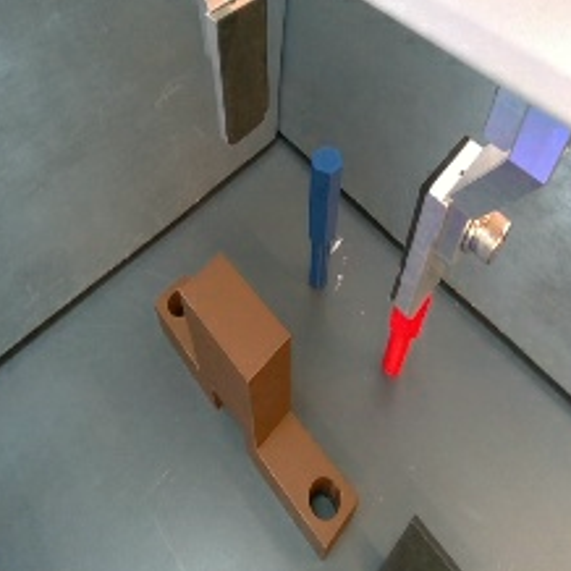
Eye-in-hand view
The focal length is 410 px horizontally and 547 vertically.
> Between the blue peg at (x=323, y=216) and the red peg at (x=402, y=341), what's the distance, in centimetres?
8.7 cm
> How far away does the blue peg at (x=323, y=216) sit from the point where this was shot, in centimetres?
29.8 cm
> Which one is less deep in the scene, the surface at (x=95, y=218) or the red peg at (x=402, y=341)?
the red peg at (x=402, y=341)
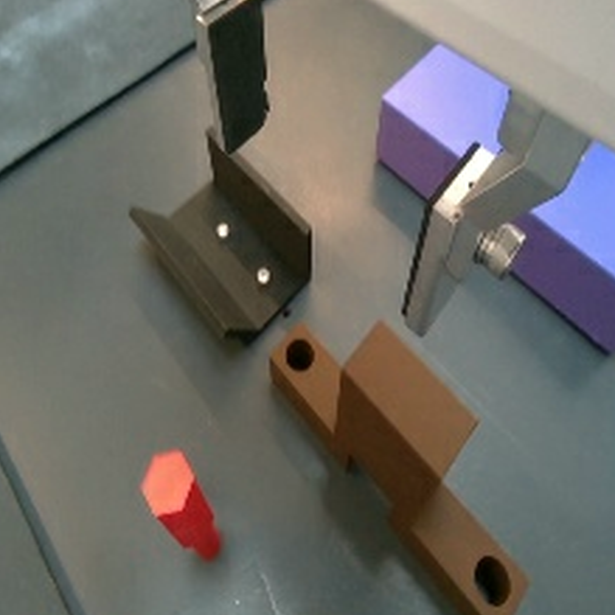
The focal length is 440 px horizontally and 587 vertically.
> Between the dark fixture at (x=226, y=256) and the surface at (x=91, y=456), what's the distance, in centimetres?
14.9 cm
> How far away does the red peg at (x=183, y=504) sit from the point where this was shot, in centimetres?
19.1 cm
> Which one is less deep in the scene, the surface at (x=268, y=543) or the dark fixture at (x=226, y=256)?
the surface at (x=268, y=543)
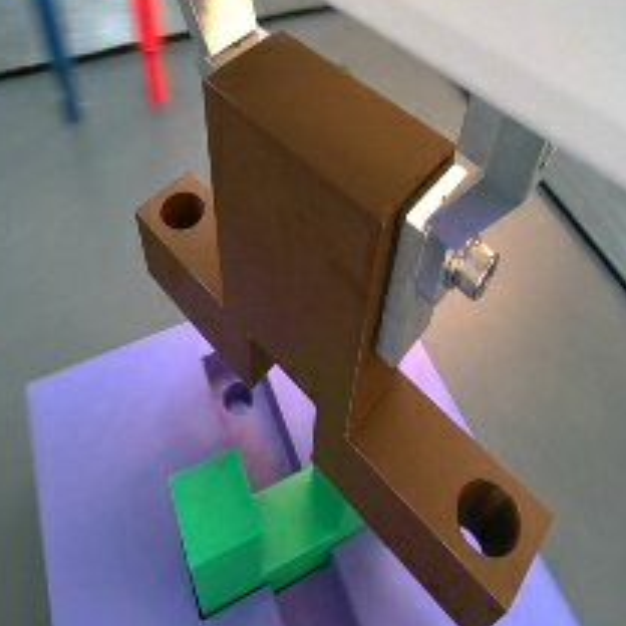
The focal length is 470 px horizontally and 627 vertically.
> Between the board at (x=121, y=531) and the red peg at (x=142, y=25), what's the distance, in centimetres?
36.3 cm
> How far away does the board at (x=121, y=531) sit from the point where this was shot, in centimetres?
22.6 cm
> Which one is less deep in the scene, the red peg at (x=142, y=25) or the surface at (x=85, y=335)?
the surface at (x=85, y=335)
